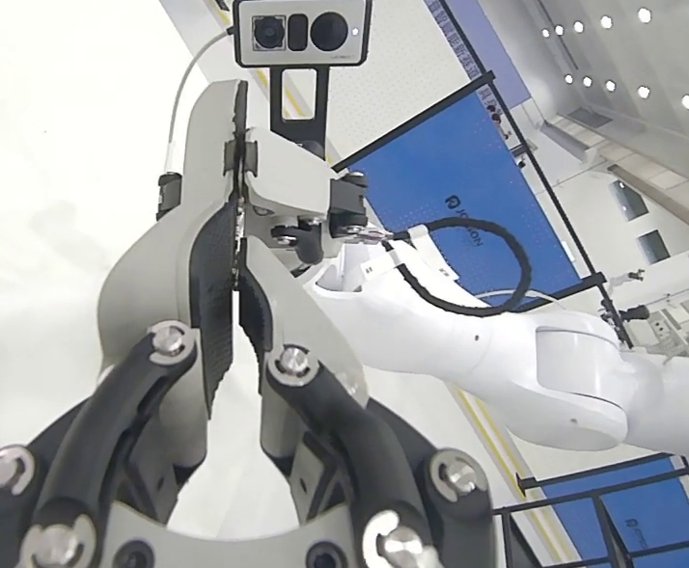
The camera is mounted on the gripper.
Please verify whether the lens is less than 800 mm from point (85,346). (yes/no)
Yes.
What's the distance to point (624,550) from the camera position (millimetres)?
1912 mm.
Please tell me the depth of point (678,122) as seen from the camera. (Unit: millimetres)
5611 mm.
